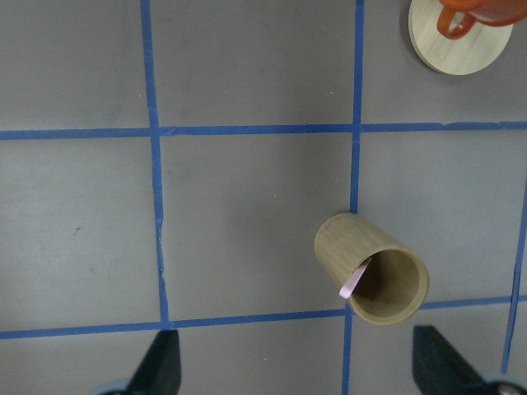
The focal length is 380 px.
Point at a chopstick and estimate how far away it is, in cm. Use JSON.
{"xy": [355, 279], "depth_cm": 36.5}
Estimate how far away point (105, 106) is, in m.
0.419
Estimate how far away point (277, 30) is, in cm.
42.5
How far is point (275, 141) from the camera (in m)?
0.449
